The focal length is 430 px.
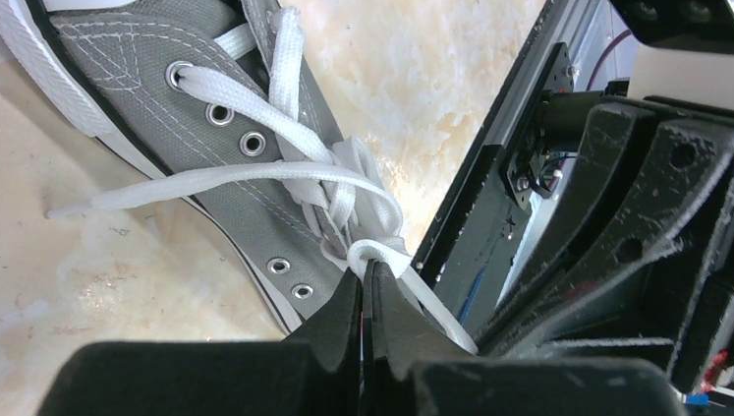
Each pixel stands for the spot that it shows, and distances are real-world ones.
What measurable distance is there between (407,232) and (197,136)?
19.4 cm

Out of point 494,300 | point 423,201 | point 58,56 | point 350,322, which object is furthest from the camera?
point 494,300

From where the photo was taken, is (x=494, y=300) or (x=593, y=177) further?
(x=494, y=300)

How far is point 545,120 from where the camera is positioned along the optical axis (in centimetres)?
44.3

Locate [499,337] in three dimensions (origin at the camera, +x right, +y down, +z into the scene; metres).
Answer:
(0.049, 0.048, 0.155)

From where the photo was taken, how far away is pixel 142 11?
0.12 meters

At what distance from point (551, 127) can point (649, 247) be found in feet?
1.11

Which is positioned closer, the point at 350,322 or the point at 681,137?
the point at 350,322

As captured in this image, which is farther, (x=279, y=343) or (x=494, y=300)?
(x=494, y=300)

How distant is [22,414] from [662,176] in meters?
0.23

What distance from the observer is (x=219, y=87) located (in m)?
0.13

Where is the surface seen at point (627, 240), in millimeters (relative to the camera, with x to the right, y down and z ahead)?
(86, 11, 139)

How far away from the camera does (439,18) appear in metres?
0.31

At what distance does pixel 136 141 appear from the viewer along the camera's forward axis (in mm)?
138

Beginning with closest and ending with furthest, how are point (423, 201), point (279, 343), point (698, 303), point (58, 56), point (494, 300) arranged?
1. point (279, 343)
2. point (58, 56)
3. point (698, 303)
4. point (423, 201)
5. point (494, 300)

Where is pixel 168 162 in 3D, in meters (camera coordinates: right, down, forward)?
(-0.065, -0.015, 0.140)

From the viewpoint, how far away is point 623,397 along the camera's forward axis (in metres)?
0.03

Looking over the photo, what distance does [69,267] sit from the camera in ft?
0.49

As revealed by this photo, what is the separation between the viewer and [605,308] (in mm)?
153

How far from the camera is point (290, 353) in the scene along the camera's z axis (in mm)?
33

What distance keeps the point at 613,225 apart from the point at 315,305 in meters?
0.12

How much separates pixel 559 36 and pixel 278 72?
17.93 inches

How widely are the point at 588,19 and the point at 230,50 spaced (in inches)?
22.65
